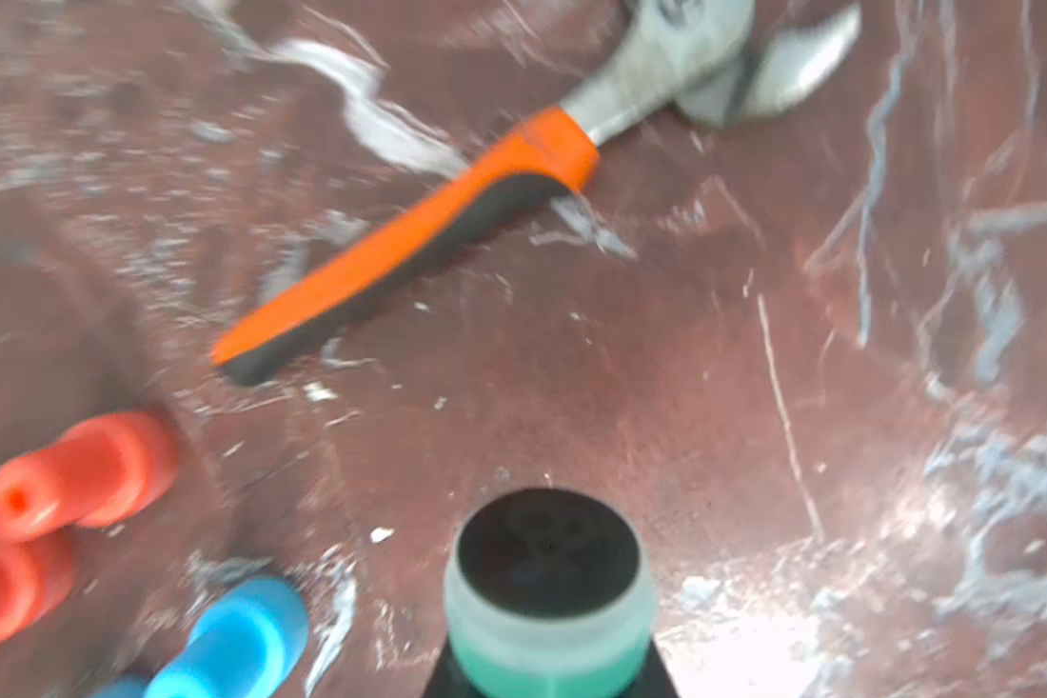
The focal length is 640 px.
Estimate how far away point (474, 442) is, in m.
0.176
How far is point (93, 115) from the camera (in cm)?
18.8
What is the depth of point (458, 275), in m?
0.177
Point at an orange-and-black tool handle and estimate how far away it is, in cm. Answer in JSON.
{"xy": [543, 164], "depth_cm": 15.7}
